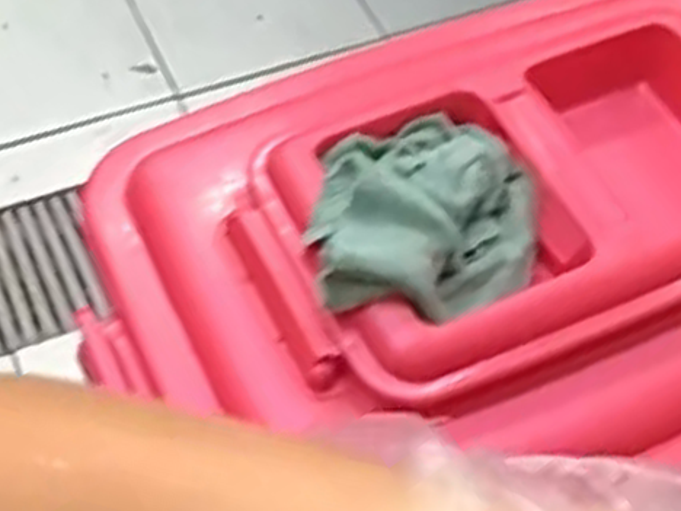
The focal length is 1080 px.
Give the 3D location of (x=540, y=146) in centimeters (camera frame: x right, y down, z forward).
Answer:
(10.8, -5.9, 59.6)

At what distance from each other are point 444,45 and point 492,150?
0.13 metres

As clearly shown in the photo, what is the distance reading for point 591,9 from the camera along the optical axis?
646mm

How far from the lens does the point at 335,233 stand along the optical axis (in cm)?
50.9

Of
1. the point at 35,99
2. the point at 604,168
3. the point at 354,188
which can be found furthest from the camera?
the point at 35,99

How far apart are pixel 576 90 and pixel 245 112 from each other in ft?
0.62

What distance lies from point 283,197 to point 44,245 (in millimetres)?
783

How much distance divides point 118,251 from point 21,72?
0.83 meters

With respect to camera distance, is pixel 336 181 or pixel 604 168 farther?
pixel 604 168

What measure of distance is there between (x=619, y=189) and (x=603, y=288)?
0.354 ft

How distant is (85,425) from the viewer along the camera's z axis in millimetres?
261

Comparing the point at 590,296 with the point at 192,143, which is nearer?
the point at 590,296

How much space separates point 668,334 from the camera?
1.819 feet

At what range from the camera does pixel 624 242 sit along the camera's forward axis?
21.47 inches

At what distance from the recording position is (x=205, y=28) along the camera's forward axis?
1456 millimetres

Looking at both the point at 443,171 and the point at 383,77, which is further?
the point at 383,77

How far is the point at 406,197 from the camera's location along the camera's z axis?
0.51 metres

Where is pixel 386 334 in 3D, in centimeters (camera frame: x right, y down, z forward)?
(2.1, 3.7, 50.7)

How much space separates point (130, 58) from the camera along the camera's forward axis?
1.40 m

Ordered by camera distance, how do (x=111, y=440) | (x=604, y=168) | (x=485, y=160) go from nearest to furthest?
(x=111, y=440), (x=485, y=160), (x=604, y=168)

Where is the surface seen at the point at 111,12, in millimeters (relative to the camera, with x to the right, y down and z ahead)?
(-311, -329, 1467)

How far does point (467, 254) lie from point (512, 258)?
24mm

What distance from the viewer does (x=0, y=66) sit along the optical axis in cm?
137.9
